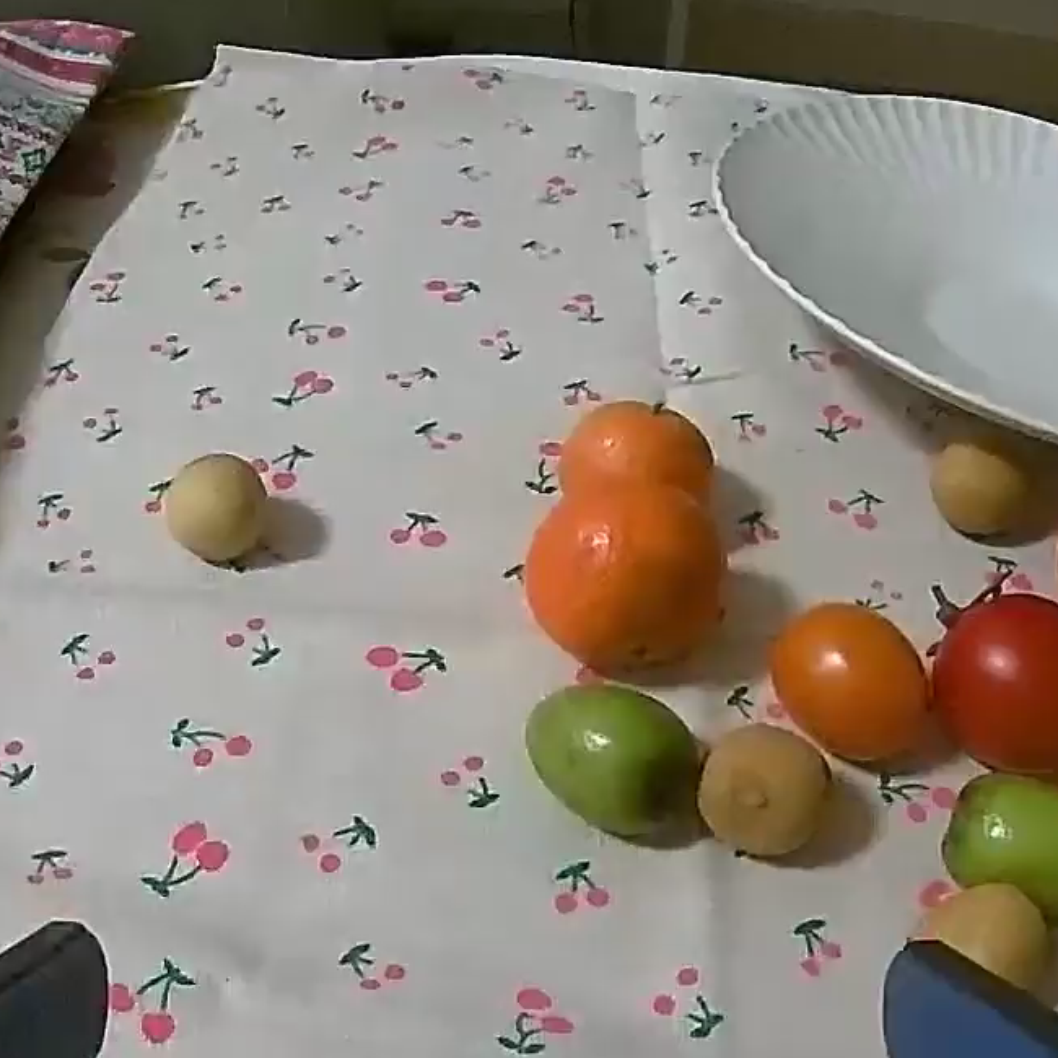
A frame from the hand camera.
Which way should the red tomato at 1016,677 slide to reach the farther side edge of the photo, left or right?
left

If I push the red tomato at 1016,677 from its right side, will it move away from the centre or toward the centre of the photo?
toward the centre

